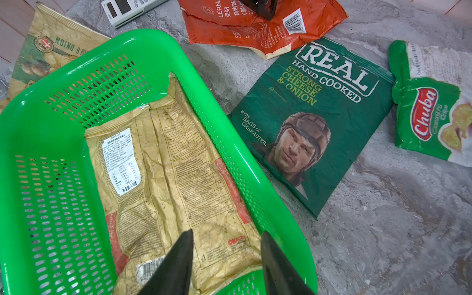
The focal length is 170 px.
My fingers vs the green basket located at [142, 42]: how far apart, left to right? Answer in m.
0.122 meters left, approximately.
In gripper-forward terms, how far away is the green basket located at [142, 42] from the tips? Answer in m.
It's 0.207 meters.
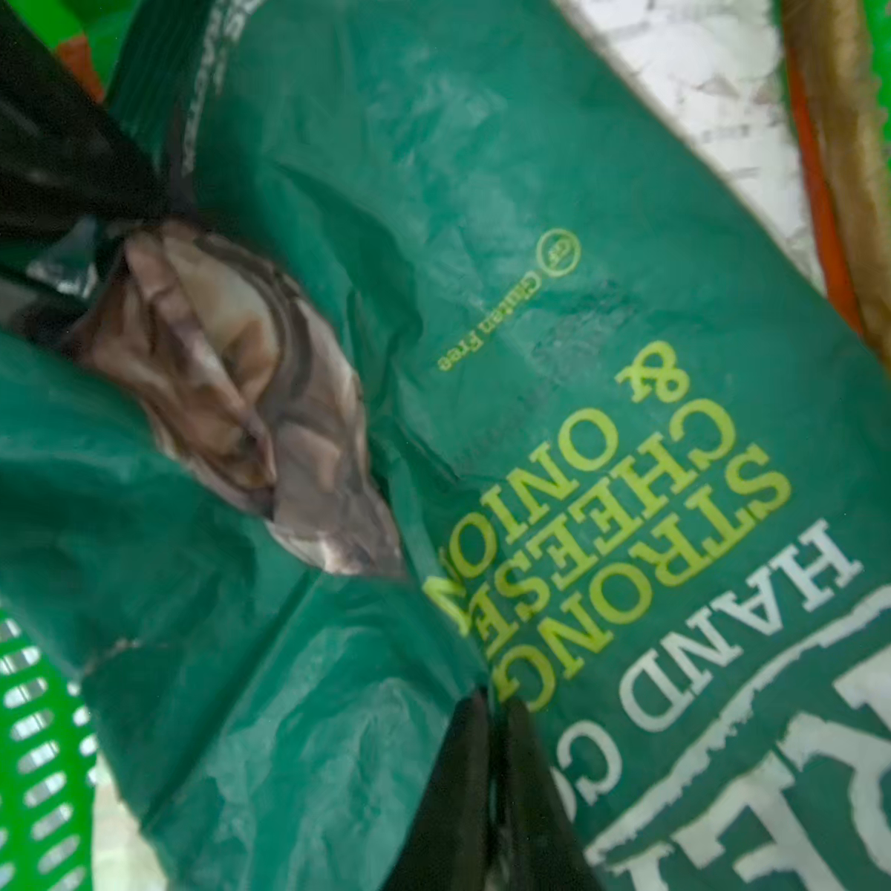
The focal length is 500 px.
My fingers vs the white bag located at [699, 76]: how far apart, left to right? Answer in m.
0.049 meters right, approximately.
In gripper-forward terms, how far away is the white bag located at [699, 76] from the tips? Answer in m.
It's 0.084 meters.
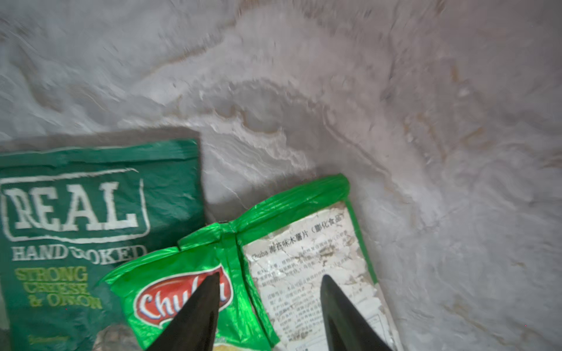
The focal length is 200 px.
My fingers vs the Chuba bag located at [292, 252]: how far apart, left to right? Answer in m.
0.013 meters right, approximately.
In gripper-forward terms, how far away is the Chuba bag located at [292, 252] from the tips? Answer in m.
It's 0.025 meters.
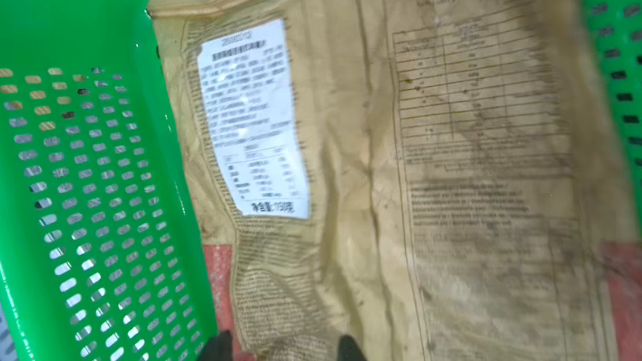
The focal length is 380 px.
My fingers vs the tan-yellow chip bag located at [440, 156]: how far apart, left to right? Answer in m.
0.068 meters right, approximately.
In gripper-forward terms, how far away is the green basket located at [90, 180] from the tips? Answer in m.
It's 0.097 meters.
